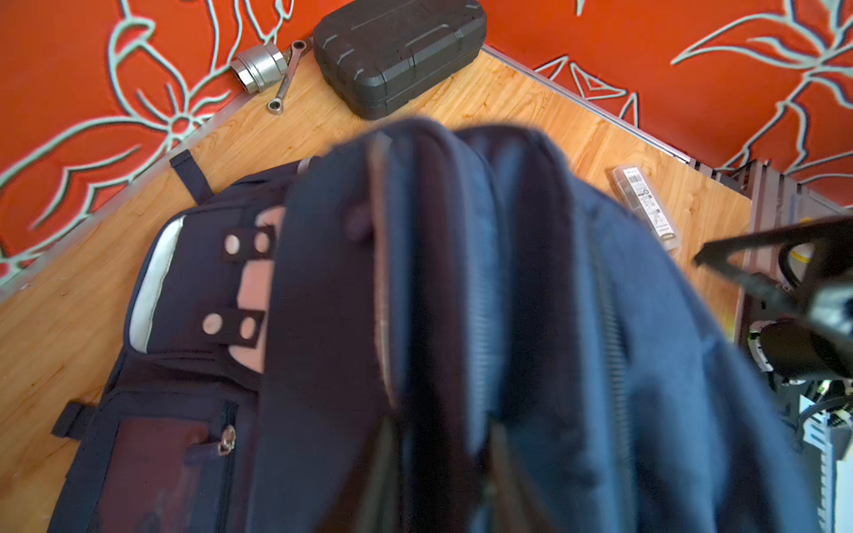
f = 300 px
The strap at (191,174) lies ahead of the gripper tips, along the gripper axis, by 12.3 in.
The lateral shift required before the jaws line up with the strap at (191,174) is 11.5 in left.
